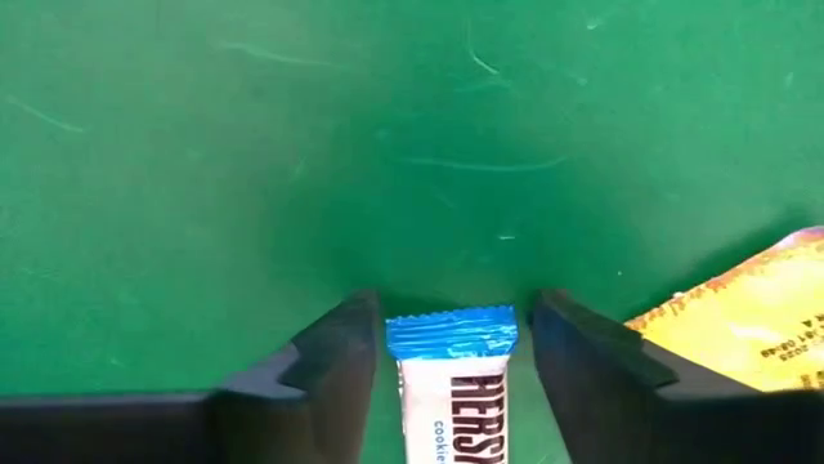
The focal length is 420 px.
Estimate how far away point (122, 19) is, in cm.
8.7
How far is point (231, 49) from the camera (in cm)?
8.8
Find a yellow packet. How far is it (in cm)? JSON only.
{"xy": [747, 316], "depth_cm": 9.5}
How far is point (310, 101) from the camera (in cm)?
9.0
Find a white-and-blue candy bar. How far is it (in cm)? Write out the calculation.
Pixel: (451, 387)
Endpoints: (399, 384), (506, 384)
Span in the image = 506 - 399 = 107 px
Real span ≈ 2.5 cm
Distance from the camera = focal length × real span / span in the image = 420 × 2.5 / 107 = 9.8 cm
